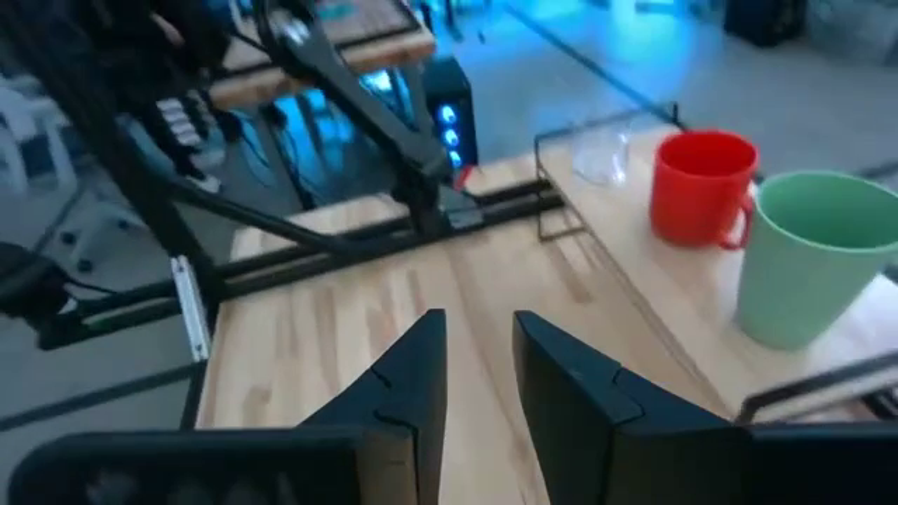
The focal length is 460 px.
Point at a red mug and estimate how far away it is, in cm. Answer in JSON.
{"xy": [706, 160], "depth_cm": 44.6}
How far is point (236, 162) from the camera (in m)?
2.061
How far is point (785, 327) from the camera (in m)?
0.342
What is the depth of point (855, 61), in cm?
263.4
